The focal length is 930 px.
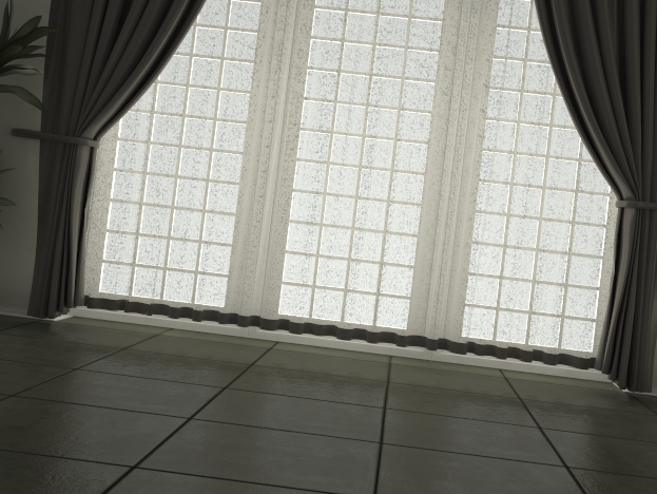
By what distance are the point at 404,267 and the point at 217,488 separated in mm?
2591

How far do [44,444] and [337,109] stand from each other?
268cm

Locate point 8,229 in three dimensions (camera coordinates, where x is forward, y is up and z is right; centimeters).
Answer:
(495, 9, -168)

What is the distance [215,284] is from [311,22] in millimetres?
1436

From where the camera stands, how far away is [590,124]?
440 cm

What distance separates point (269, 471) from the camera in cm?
251

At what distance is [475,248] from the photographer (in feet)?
15.3

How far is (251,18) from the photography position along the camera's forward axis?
189 inches

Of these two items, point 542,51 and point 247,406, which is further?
point 542,51

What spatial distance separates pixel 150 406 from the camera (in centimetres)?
313

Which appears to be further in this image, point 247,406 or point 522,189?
point 522,189

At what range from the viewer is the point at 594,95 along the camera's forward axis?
4.42 meters

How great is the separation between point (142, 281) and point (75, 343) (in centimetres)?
66

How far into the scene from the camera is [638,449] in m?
3.32

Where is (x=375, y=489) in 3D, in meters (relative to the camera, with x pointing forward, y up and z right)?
(2.45, -0.63, 0.12)

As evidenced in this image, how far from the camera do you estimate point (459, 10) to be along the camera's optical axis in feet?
15.4

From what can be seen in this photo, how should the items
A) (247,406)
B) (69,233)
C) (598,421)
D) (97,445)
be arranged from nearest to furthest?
1. (97,445)
2. (247,406)
3. (598,421)
4. (69,233)

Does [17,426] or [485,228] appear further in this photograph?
[485,228]

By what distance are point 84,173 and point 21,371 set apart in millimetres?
1405

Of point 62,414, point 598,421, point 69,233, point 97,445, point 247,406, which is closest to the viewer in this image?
point 97,445

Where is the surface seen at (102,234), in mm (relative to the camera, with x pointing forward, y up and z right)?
(4816, 64, -1155)

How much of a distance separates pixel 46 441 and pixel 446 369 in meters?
2.58

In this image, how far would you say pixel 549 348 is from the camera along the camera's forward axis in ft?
15.2
